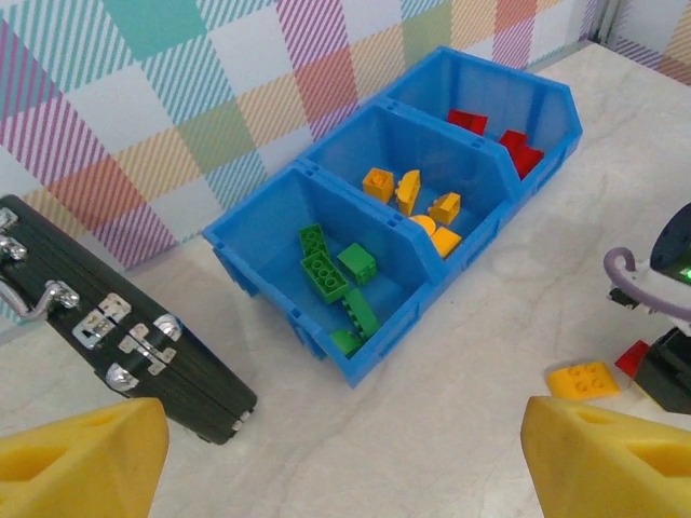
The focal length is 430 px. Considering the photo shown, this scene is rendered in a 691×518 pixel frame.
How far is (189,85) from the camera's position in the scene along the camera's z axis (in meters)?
0.522

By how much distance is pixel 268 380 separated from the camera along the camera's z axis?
501 mm

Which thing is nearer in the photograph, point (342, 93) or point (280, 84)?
point (280, 84)

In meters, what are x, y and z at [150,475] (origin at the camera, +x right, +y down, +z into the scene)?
(-0.039, 0.044, 0.086)

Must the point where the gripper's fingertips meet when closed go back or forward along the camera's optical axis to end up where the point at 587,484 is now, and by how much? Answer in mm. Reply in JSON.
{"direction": "back", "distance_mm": 23}

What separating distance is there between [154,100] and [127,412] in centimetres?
52.3

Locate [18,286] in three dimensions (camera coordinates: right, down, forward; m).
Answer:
(-0.275, 0.022, 0.360)

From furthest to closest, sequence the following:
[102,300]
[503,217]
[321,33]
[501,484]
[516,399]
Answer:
[321,33]
[503,217]
[516,399]
[501,484]
[102,300]

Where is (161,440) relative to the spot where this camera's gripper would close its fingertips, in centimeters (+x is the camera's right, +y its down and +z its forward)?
(-4.0, 0.4, -0.1)

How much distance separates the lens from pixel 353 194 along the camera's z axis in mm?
493

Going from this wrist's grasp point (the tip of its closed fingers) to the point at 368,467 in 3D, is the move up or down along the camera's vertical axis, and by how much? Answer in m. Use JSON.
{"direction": "down", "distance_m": 0.175}

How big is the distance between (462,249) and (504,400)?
170 millimetres

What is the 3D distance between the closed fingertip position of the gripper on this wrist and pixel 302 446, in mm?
396

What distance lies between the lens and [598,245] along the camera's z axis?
0.528 meters

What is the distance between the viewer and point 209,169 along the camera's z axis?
61.6 cm

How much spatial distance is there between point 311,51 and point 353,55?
68 mm

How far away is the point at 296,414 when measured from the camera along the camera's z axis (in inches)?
18.55

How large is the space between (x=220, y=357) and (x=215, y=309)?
73mm

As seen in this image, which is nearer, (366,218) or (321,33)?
(366,218)

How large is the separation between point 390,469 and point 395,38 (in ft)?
1.869

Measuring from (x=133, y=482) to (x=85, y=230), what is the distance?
0.602 m

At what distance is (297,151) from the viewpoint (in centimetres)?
66.9

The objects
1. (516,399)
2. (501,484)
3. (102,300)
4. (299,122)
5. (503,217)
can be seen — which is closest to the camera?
(102,300)

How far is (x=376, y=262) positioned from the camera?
1.791ft

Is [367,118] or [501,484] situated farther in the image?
[367,118]

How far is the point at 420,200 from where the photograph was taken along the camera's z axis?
24.22 inches

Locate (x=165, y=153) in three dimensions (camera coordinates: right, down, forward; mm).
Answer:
(-234, -143, 567)
